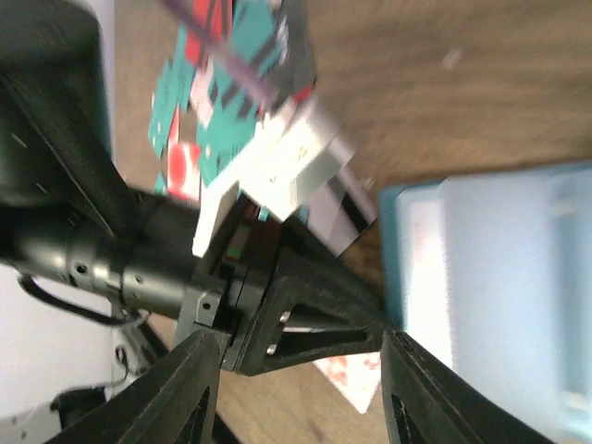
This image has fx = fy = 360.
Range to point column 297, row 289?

15.3 centimeters.

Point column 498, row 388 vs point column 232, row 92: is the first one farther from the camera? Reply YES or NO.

NO.

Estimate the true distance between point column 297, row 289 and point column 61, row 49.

11.7 centimeters.

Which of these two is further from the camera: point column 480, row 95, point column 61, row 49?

Point column 480, row 95.

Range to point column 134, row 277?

15.5 centimeters.

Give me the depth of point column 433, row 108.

17.2 centimeters.

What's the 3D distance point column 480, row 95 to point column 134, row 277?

16.9 centimeters.

